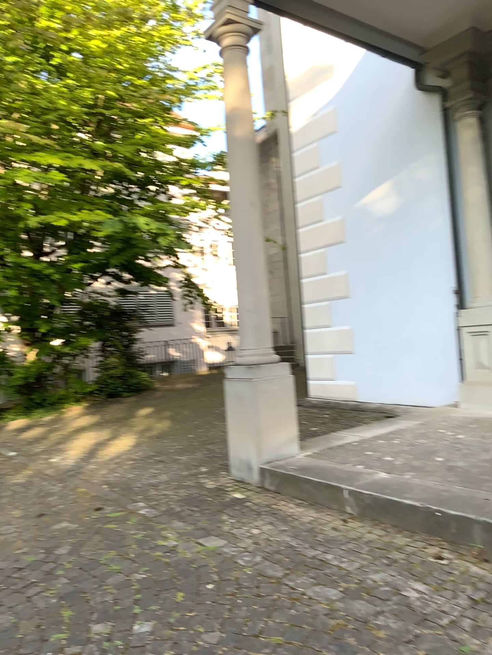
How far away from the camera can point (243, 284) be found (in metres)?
4.47

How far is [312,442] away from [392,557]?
2023mm

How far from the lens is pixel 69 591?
8.87ft

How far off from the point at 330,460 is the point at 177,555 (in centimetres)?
150

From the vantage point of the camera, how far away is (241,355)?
441 centimetres

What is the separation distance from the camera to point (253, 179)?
4484mm

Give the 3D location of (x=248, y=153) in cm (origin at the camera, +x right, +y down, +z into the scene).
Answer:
(3, -136, 445)

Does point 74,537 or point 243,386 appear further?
point 243,386

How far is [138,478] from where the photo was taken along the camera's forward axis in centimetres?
461

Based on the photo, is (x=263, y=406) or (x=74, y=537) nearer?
(x=74, y=537)

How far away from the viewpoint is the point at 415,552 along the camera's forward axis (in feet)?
9.00

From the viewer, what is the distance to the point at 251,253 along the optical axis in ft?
14.6

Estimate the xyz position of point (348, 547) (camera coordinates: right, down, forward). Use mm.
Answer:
(547, 1201, 2877)

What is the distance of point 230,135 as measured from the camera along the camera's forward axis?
4516 millimetres

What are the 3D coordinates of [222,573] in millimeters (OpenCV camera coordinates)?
(-110, 1260, 2713)

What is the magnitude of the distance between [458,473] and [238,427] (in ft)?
5.38

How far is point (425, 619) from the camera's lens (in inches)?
84.6

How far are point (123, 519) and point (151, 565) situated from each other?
819 mm

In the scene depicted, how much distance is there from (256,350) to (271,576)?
6.64ft

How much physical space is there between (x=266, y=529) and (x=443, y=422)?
8.02ft
